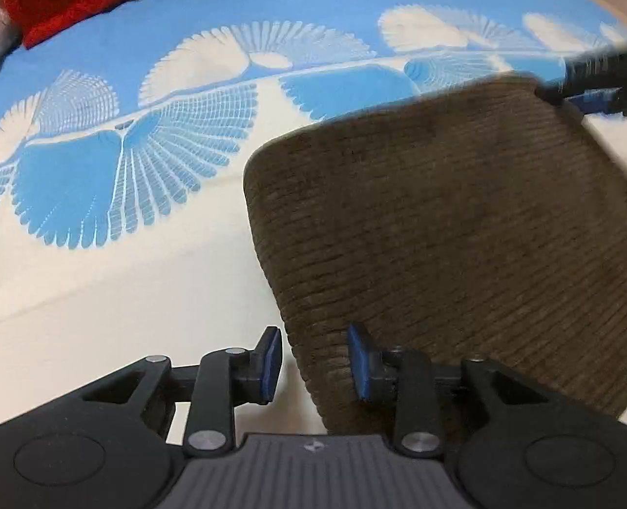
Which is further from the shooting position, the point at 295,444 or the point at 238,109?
the point at 238,109

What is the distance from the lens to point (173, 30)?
43.9cm

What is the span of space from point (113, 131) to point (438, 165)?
0.319 meters

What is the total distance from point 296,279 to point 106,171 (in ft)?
0.809

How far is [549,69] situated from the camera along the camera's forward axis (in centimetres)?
39.6

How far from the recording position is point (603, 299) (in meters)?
0.167

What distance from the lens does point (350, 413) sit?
0.140 metres

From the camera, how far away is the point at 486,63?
0.391 meters

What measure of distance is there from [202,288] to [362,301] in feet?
0.405

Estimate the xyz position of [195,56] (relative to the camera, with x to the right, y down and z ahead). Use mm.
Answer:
(-151, -251, 395)

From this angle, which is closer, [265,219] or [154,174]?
[265,219]

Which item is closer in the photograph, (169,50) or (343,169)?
(343,169)

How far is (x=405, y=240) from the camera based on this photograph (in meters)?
0.182

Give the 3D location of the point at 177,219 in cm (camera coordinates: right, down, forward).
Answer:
(-10.6, -2.7, 27.1)

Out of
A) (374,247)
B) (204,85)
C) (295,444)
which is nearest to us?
(295,444)

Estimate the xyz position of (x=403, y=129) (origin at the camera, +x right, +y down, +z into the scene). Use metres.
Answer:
(0.057, -0.080, 0.218)

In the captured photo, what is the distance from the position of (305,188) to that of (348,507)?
16.5 cm

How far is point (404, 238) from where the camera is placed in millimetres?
182

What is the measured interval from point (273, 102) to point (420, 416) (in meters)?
0.337

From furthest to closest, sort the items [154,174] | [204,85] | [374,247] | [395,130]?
1. [204,85]
2. [154,174]
3. [395,130]
4. [374,247]

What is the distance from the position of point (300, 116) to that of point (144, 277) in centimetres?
20.4

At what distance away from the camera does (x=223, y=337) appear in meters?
0.217

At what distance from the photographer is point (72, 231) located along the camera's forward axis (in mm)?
263
